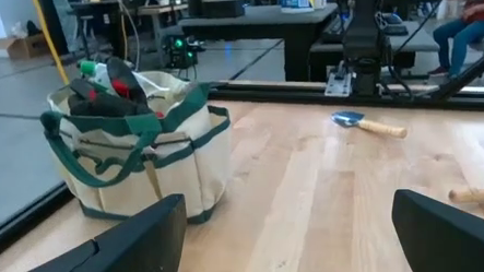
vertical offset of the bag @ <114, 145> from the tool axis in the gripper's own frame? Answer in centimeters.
In the tool frame, the vertical correction needed to align with the bag @ <114, 145> is 5.4 centimeters down.
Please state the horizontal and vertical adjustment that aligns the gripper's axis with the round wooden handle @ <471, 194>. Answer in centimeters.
Move 23.4 centimeters to the right and 13.5 centimeters down.
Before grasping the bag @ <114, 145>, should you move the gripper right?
No.
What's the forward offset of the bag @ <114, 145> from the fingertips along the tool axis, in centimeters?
I'd say 19.4 centimeters.
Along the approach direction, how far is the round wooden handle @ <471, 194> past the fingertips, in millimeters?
About 256 millimeters.
